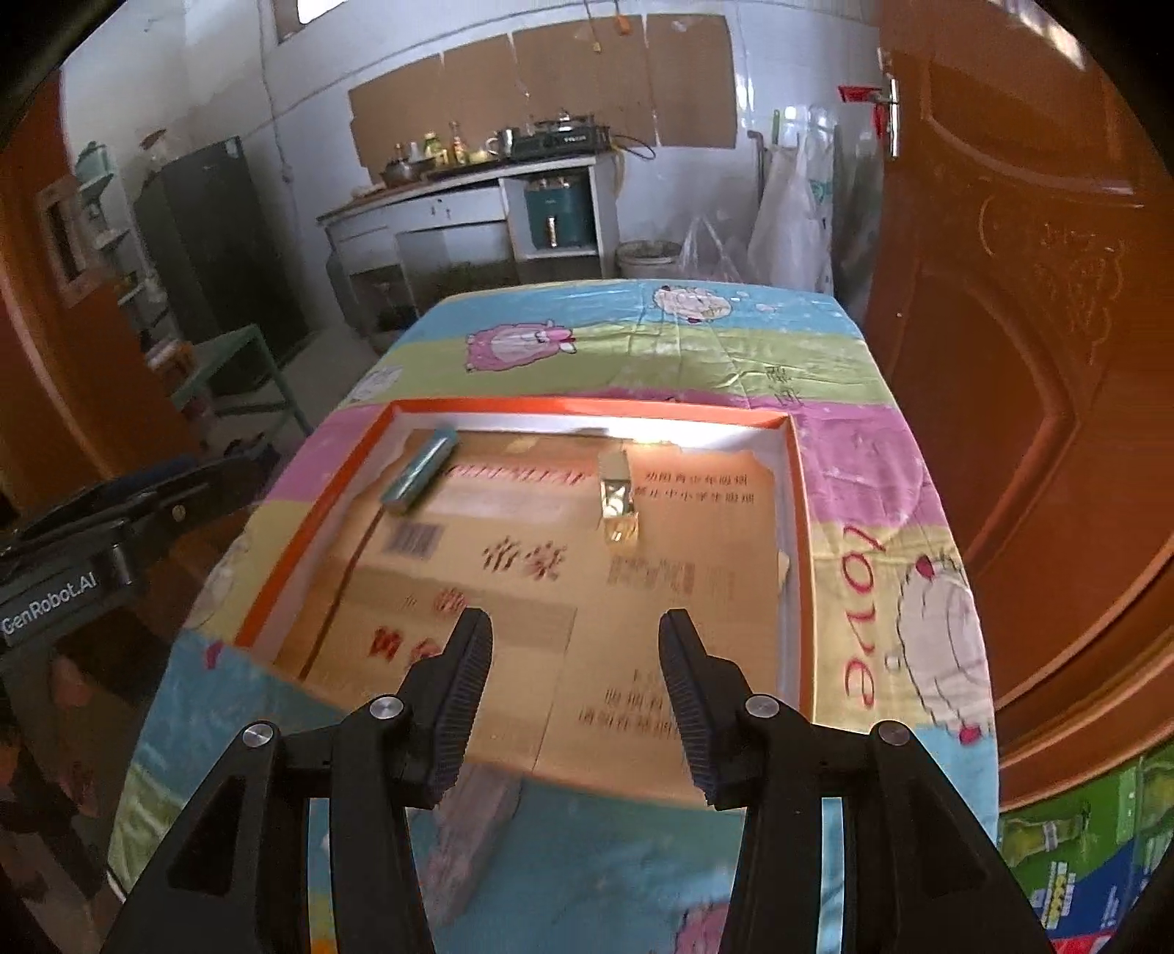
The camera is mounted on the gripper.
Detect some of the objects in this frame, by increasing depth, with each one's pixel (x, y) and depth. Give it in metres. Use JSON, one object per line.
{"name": "gold foil box", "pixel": [620, 519], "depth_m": 0.247}
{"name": "white plastic bag", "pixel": [789, 247], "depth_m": 1.047}
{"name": "white plastic bag", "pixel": [703, 256], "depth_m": 1.074}
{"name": "black gas stove", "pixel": [566, 135], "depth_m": 1.123}
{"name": "metal cooking pot", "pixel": [397, 173], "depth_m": 1.349}
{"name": "trash bin", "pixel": [637, 259], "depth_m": 1.570}
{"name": "white kitchen cabinet", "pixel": [423, 233], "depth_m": 1.621}

